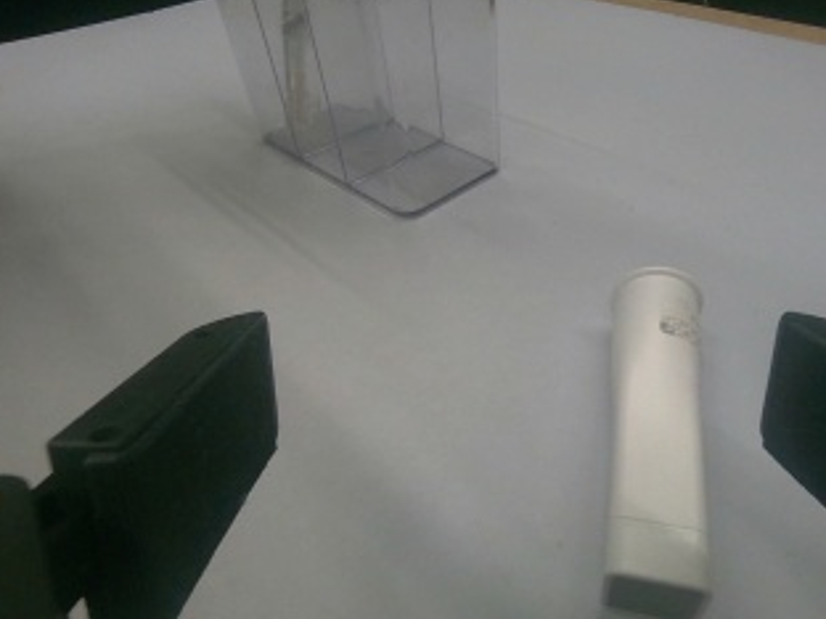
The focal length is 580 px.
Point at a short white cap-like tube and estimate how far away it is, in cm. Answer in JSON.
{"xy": [655, 440], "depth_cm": 13.0}
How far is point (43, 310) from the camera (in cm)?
21.3
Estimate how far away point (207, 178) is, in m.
0.281
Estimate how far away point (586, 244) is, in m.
0.221
